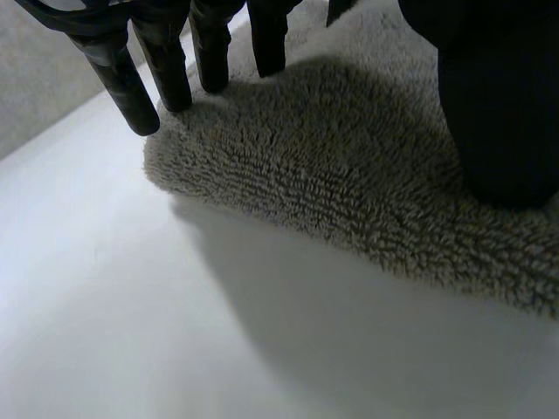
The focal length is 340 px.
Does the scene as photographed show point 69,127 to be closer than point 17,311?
No

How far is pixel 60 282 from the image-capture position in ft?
1.081

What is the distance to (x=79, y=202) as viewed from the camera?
40.9cm

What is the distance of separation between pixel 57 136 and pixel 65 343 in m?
0.410

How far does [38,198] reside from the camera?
0.445 metres

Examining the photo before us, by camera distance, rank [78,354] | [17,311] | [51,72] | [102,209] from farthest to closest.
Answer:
1. [51,72]
2. [102,209]
3. [17,311]
4. [78,354]

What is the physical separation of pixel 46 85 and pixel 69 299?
0.456 metres

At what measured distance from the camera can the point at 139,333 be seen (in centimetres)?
26.0

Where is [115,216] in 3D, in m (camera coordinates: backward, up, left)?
(-0.365, -0.004, 0.176)

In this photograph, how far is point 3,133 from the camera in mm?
582

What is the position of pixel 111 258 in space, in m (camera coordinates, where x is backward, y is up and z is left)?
(-0.325, -0.044, 0.161)

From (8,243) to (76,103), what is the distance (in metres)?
0.321

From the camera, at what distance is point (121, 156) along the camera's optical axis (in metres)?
0.440

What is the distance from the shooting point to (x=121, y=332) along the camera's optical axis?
267 millimetres

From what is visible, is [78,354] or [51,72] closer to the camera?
[78,354]

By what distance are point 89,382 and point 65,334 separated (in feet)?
0.197

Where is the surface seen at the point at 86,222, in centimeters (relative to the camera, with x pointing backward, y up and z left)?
(-37.8, -1.1, 21.4)

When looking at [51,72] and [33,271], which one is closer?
[33,271]

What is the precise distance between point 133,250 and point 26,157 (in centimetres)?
37.8

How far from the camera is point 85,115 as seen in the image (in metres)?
0.574

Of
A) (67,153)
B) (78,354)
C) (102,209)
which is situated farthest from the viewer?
(67,153)

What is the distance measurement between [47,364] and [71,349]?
21 millimetres

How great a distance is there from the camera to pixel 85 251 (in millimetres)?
346
